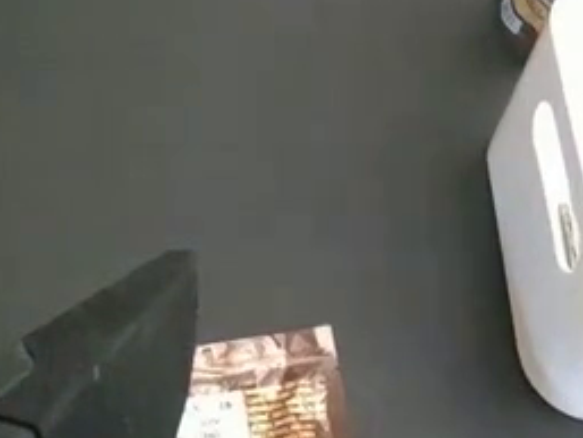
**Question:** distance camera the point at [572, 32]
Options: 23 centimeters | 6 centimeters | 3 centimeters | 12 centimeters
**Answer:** 23 centimeters

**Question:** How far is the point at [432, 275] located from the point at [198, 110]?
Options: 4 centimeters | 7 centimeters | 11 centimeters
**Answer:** 11 centimeters

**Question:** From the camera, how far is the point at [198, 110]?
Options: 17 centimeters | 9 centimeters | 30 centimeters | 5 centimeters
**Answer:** 30 centimeters

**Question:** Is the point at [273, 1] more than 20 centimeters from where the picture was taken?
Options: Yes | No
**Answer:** Yes

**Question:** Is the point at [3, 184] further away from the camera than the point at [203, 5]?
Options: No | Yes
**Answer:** No

